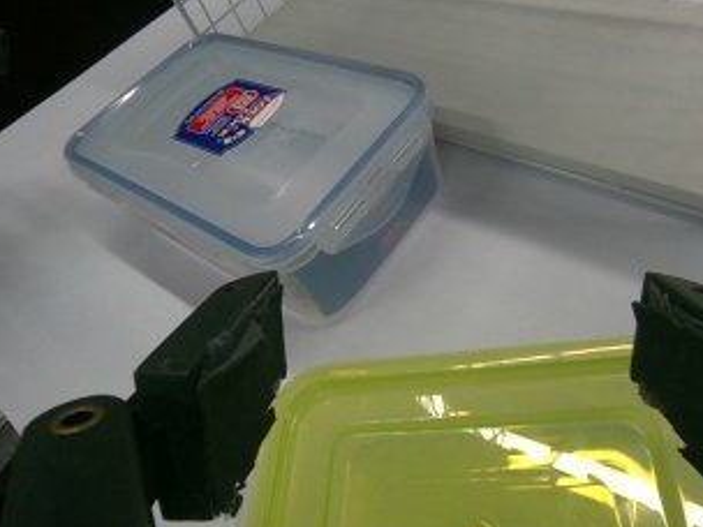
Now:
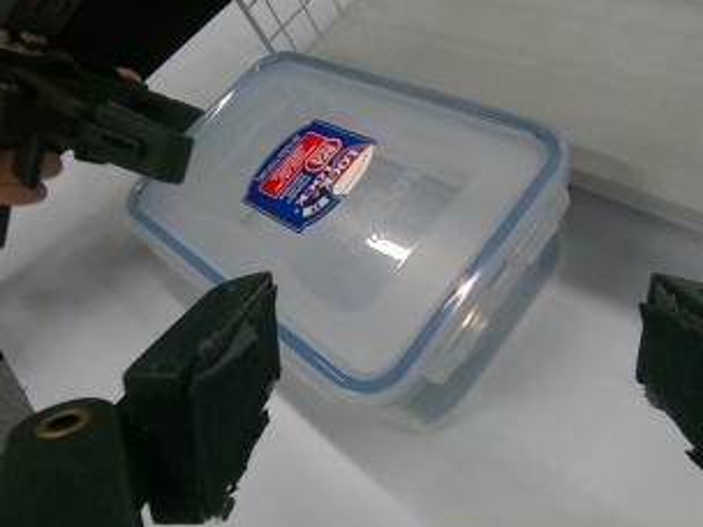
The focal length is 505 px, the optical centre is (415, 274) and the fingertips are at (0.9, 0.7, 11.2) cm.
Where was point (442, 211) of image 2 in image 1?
[333, 135]
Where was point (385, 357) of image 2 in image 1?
[282, 233]
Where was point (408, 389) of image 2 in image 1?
[302, 253]
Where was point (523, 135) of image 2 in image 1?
[398, 83]
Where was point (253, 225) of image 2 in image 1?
[180, 154]
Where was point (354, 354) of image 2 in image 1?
[259, 233]
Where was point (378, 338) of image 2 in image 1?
[277, 222]
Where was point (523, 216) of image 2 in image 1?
[395, 133]
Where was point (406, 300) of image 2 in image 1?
[300, 195]
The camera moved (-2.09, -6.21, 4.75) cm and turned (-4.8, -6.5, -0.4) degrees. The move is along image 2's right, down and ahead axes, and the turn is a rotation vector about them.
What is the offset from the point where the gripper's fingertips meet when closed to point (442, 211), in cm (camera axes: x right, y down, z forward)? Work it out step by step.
Match in image 1: (333, 135)
Lens distortion: small
Without the rotation = (333, 135) rotated by (4.8, 6.5, 0.4) degrees = (391, 90)
Shift in y = 90 - 211 = -121 px
Pixels from centre = 90 - 274 = -184 px
Depth = (focal length * move down - pixels from centre * move ahead) / shift = (505 * (-6.21) - (-184) * 4.75) / (-121) = (-3136.05 - (-874)) / (-121) = -2262.05 / (-121) = 18.7 cm
Right of the camera = (x - centre x) * depth / focal length = (442 - 415) * 18.7 / 505 = 1.0 cm
Down from the camera = (y - centre y) * depth / focal length = (211 - 274) * 18.7 / 505 = -2.3 cm
Offset = (right, down, depth) - fingertips = (1.0, -2.3, 18.7) - (0.9, 0.7, 11.2) = (0.1, -3.0, 7.5) cm
Would the fingertips close on that exact spot? no
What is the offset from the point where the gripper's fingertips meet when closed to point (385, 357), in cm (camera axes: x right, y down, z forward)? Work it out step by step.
Match in image 1: (282, 233)
Lens distortion: small
Without the rotation = (282, 233) rotated by (4.8, 6.5, 0.4) degrees = (341, 191)
Shift in y = 191 - 357 = -166 px
Pixels from centre = 191 - 274 = -83 px
Depth = (focal length * move down - pixels from centre * move ahead) / shift = (505 * (-6.21) - (-83) * 4.75) / (-166) = (-3136.05 - (-394.25)) / (-166) = -2741.8 / (-166) = 16.5 cm
Right of the camera = (x - centre x) * depth / focal length = (385 - 415) * 16.5 / 505 = -1.0 cm
Down from the camera = (y - centre y) * depth / focal length = (357 - 274) * 16.5 / 505 = 2.7 cm
Offset = (right, down, depth) - fingertips = (-1.0, 2.7, 16.5) - (0.9, 0.7, 11.2) = (-1.9, 2.0, 5.3) cm
Would the fingertips close on that exact spot? no
